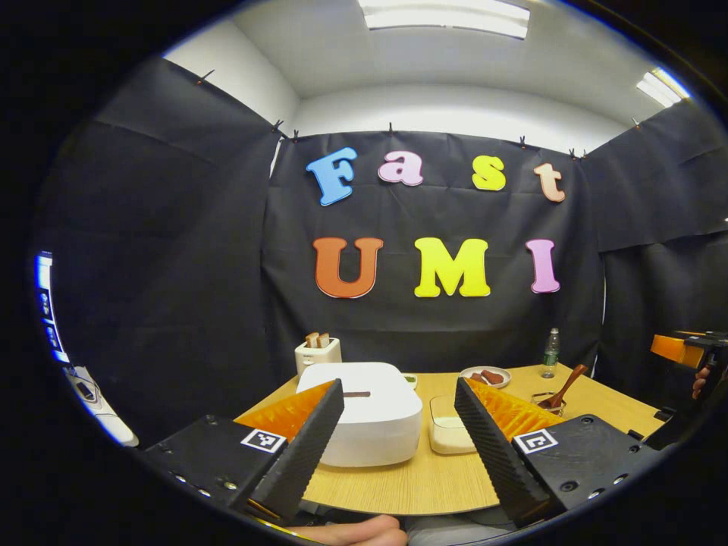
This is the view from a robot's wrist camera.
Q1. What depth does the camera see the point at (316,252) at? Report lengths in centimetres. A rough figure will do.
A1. The camera is separated from the point at (316,252) by 105cm.

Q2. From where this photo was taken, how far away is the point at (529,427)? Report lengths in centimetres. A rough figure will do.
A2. The estimated depth of the point at (529,427) from the camera is 6cm.

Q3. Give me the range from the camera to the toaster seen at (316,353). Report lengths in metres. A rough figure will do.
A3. Looking through the camera, the toaster seen at (316,353) is about 0.70m away.

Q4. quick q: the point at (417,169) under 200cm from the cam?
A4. yes

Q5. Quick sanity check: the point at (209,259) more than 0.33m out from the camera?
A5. yes

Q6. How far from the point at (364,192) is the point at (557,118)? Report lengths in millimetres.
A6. The distance of the point at (557,118) from the point at (364,192) is about 1480mm.

